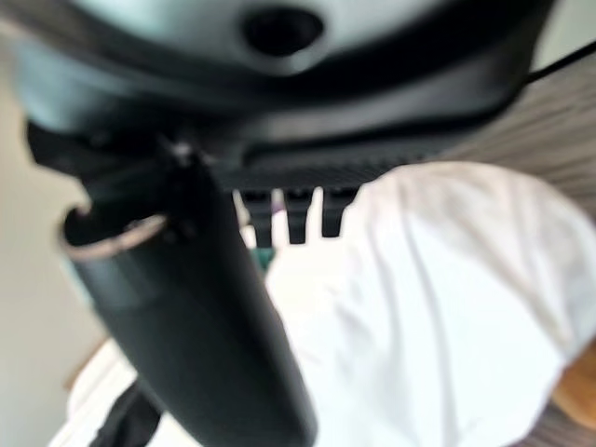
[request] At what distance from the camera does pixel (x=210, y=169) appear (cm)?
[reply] Roughly 6.2 cm from the viewpoint.
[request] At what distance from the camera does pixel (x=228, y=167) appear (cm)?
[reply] Roughly 6.4 cm from the viewpoint.
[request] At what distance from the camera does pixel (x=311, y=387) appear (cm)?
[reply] Roughly 30.5 cm from the viewpoint.
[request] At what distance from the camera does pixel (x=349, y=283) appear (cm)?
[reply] Roughly 33.0 cm from the viewpoint.
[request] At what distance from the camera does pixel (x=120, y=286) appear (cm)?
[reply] Roughly 4.9 cm from the viewpoint.
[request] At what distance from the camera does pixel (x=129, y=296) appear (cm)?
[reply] Roughly 4.9 cm from the viewpoint.
